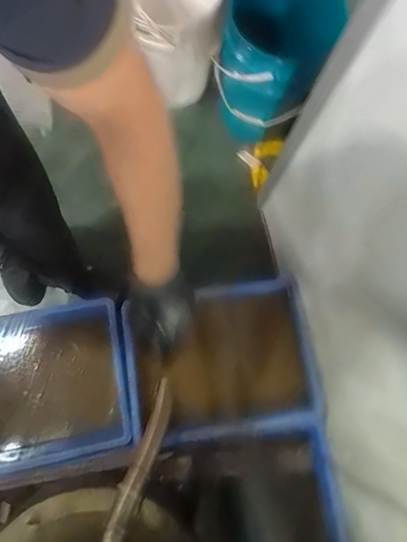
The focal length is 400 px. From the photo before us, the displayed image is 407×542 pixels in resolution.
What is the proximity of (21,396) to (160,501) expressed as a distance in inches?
18.90

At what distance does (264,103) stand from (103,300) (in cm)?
70.9

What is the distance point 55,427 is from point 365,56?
4.285 ft

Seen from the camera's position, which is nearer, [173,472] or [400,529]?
[400,529]

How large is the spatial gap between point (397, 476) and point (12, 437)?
914 millimetres

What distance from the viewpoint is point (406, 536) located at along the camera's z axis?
778 mm

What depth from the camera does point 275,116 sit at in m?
1.149

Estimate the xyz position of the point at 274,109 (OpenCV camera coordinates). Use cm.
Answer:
(20.2, -46.4, 111.5)

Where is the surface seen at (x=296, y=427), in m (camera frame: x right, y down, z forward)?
(0.233, 0.389, 1.048)

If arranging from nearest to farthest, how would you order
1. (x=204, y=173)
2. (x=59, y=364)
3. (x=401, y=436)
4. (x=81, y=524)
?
(x=401, y=436)
(x=81, y=524)
(x=59, y=364)
(x=204, y=173)

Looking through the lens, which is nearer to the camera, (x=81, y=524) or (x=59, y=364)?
(x=81, y=524)

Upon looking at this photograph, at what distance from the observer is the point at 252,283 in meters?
1.094

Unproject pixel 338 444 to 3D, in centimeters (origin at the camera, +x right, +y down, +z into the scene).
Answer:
(30.7, 39.0, 95.5)

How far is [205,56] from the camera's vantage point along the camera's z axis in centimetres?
109.3

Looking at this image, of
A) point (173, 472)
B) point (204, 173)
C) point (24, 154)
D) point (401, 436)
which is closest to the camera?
point (24, 154)

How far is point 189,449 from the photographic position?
3.663ft

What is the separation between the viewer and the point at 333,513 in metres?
1.041

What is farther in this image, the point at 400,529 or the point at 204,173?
the point at 204,173

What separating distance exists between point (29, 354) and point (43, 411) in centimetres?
18.1

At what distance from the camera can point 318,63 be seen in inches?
36.24

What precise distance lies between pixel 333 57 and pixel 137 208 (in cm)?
94.2

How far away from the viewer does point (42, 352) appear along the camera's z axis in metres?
1.253

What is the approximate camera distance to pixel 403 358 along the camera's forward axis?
678 mm
